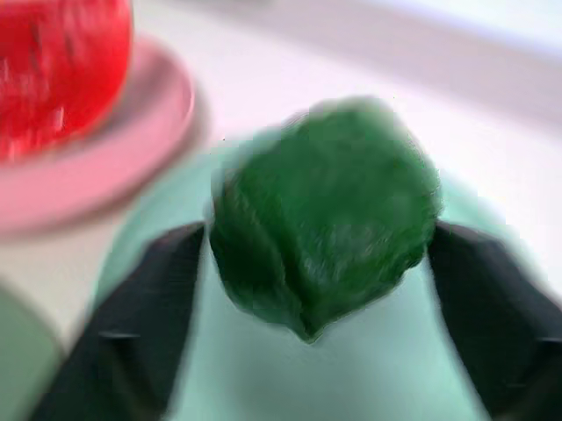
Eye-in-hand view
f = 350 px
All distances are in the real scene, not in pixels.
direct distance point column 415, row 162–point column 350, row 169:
18 millimeters
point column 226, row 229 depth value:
85 millimeters
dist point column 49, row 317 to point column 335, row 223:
140 millimeters
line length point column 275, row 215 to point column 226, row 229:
15 millimeters
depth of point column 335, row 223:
77 millimeters
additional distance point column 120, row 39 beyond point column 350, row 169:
121 millimeters
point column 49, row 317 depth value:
149 millimeters
